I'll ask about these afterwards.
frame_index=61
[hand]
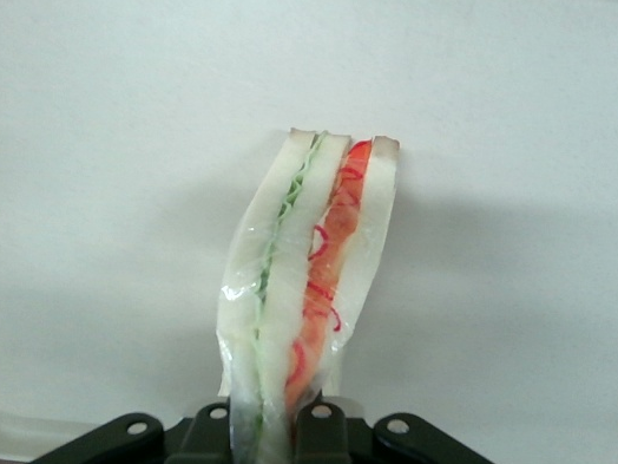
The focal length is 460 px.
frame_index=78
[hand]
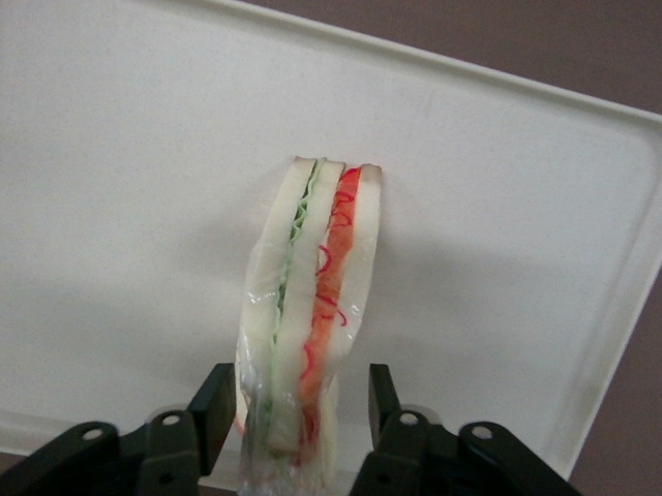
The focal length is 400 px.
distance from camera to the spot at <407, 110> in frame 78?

0.210 m.

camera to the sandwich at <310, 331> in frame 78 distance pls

The depth is 0.150 m.

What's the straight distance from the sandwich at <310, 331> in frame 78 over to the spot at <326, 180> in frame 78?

roughly 0.075 m

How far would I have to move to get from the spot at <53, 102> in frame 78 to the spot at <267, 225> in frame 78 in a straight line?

0.138 m or so.

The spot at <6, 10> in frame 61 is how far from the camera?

I'd estimate 0.198 m.

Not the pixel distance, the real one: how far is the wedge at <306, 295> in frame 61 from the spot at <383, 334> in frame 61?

approx 0.112 m

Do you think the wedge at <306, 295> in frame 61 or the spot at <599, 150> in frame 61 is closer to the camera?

It's the wedge at <306, 295> in frame 61.

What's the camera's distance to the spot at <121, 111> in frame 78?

Roughly 0.206 m.

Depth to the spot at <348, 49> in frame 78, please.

Roughly 0.203 m from the viewpoint.

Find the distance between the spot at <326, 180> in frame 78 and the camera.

About 0.190 m from the camera.

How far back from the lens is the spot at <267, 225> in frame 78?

Roughly 0.168 m from the viewpoint.

